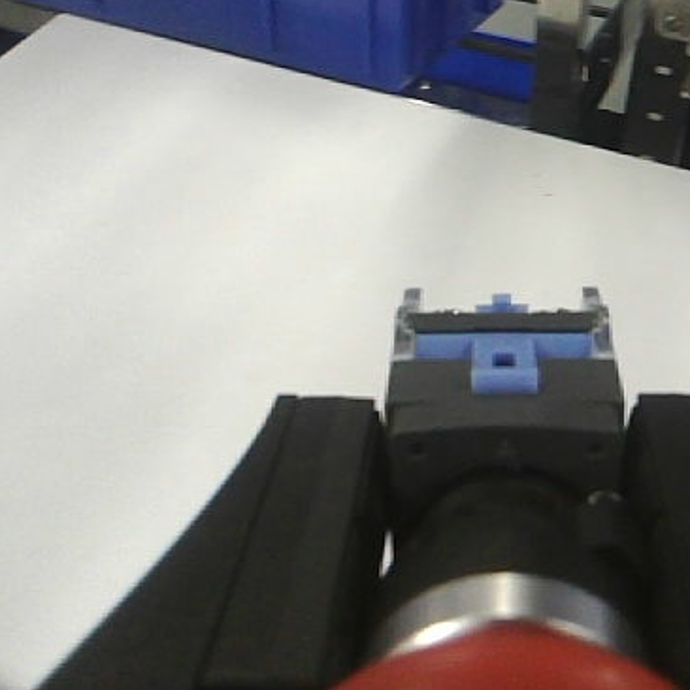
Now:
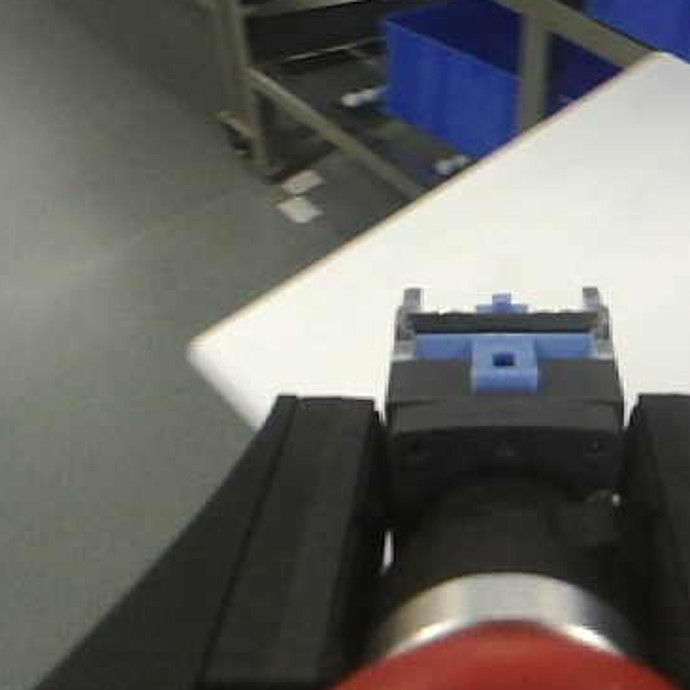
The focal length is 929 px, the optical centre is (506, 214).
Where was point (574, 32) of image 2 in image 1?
[7, 20]
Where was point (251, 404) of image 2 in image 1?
out of view
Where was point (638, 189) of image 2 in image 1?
[28, 150]
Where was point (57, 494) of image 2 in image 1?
out of view
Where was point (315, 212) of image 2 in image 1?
out of view
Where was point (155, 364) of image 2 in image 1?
out of view
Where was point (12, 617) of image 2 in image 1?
out of view
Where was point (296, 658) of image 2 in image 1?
on the gripper
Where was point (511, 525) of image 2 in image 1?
on the gripper
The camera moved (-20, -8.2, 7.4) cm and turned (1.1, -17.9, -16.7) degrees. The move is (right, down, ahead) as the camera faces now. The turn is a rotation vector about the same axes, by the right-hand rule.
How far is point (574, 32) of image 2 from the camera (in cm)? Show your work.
Same point in image 1: (7, 20)
Lens distortion: small
Corrected for the turn = (7, 20) rotated by (-1.1, 17.9, 16.7) degrees = (398, -26)
Disparity in x = 398 - 574 = -176 px
Pixels from centre = 398 - 506 = -108 px
Depth = (focal length · move right - pixels from centre · move ahead) / disparity = (929 · (-20) - (-108) · 7.4) / (-176) = (-18580 - (-799.2)) / (-176) = -17780.8 / (-176) = 101.0 cm
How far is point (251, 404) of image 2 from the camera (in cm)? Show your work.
Same point in image 1: out of view, so can't triangulate
Depth by eye ≈ 55.4 cm
